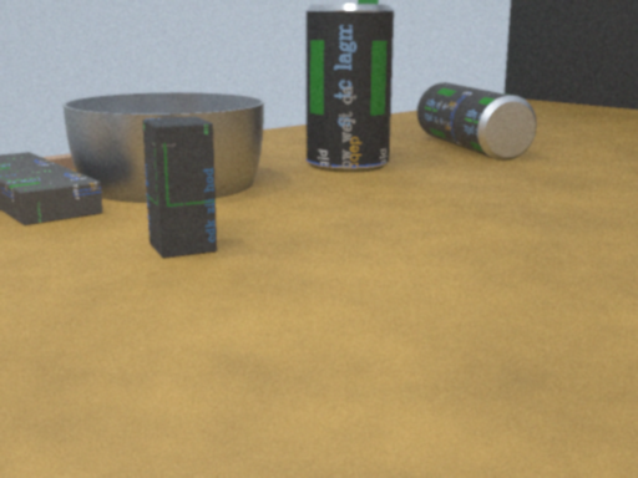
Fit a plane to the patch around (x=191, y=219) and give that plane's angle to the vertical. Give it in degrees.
around 0°
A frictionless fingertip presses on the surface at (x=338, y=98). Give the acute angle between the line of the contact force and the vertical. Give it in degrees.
around 90°
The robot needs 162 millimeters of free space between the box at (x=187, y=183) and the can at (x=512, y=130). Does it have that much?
yes
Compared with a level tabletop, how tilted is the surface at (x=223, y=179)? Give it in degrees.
around 76°
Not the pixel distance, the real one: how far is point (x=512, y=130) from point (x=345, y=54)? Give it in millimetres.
around 159 millimeters
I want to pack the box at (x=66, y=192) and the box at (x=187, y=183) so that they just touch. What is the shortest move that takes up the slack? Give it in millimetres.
around 75 millimeters
